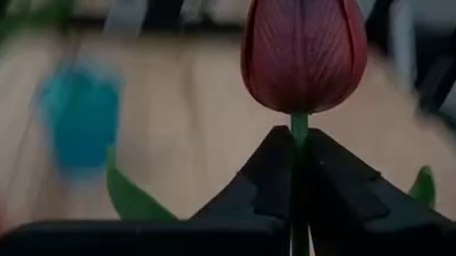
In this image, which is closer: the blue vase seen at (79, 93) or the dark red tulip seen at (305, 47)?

Between the dark red tulip seen at (305, 47) and the blue vase seen at (79, 93), the nearer to the camera turns out to be the dark red tulip.

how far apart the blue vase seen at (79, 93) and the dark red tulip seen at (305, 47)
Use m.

The actual distance between the blue vase seen at (79, 93) and the dark red tulip seen at (305, 47) is close to 0.273 m.

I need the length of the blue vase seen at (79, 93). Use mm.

The true length of the blue vase seen at (79, 93), not its pixel size, is 100 mm.

